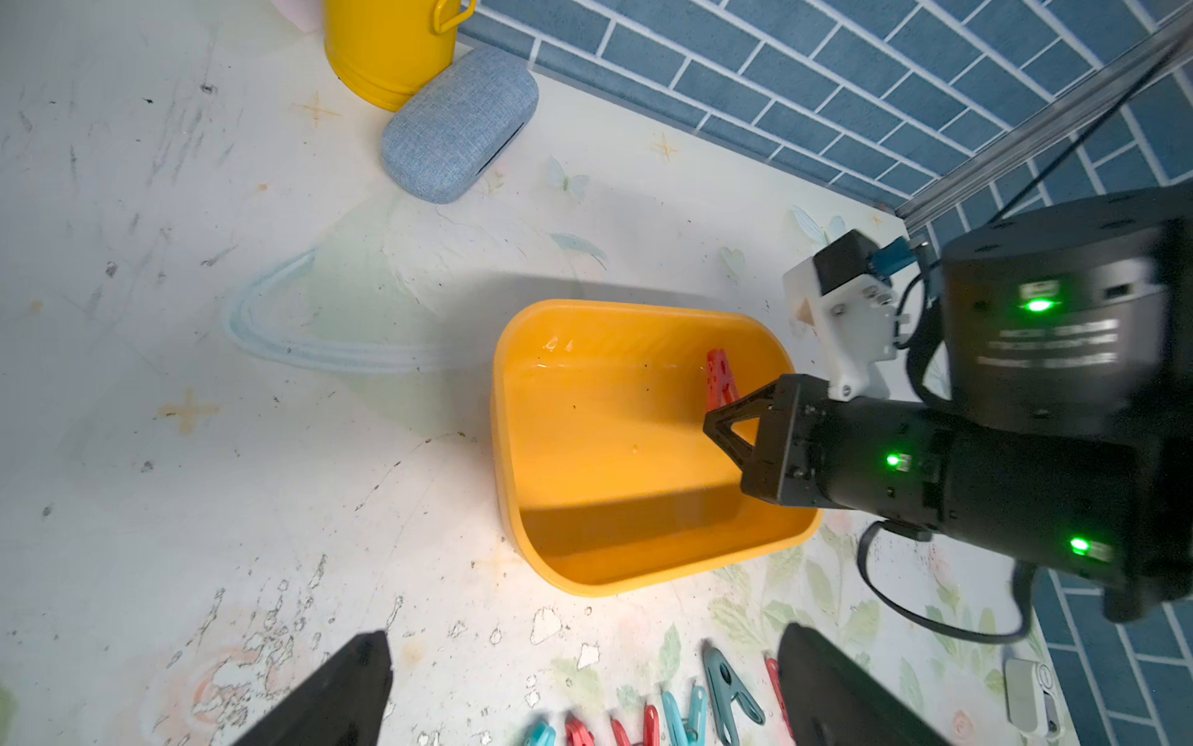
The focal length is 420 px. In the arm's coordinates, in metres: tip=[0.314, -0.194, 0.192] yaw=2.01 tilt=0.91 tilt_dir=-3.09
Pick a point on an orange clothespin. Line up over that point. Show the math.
Orange clothespin: at (722, 390)
Where the gripper would land: (450, 588)
Offset right in the image ≈ 0.194 m
Offset up in the image ≈ 0.136 m
Image right, in the arm's axes = (cos(yaw), sin(yaw)) = (cos(2.01), sin(2.01)) = (-0.425, 0.905)
Image up, in the arm's axes = (-sin(yaw), cos(yaw)) = (-0.905, -0.425)
Move = offset right × image right + offset up × image up = 0.194 × (-0.425, 0.905) + 0.136 × (-0.905, -0.425) = (-0.206, 0.118) m
New position = tip + move = (0.314, -0.194) + (-0.206, 0.118) = (0.108, -0.076) m
Length of the move = √((-0.206)² + 0.118²) = 0.237 m
Already lined up (within 0.02 m)? 0.237 ≥ 0.02, so no
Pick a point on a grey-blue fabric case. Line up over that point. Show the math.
Grey-blue fabric case: at (445, 135)
Where the gripper would land: (450, 588)
Offset right in the image ≈ -0.040 m
Offset up in the image ≈ 0.280 m
Image right, in the arm's axes = (cos(yaw), sin(yaw)) = (cos(2.01), sin(2.01)) = (-0.425, 0.905)
Image up, in the arm's axes = (-sin(yaw), cos(yaw)) = (-0.905, -0.425)
Move = offset right × image right + offset up × image up = -0.040 × (-0.425, 0.905) + 0.280 × (-0.905, -0.425) = (-0.236, -0.155) m
New position = tip + move = (0.314, -0.194) + (-0.236, -0.155) = (0.078, -0.349) m
Length of the move = √((-0.236)² + (-0.155)²) = 0.282 m
Already lined up (within 0.02 m)? 0.282 ≥ 0.02, so no
